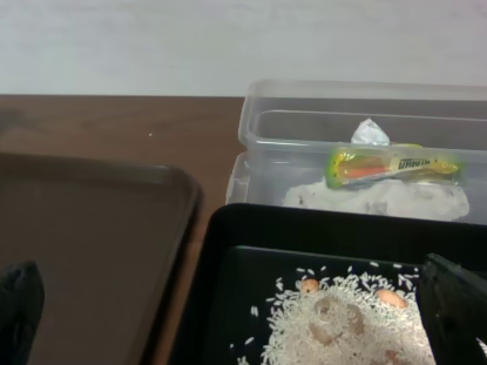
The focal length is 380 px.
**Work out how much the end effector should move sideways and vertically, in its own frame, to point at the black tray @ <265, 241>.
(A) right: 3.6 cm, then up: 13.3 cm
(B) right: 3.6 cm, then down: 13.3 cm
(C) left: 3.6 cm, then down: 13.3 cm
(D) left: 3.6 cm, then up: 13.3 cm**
(B)

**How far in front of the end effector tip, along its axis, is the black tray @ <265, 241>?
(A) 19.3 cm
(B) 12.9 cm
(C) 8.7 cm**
(A)

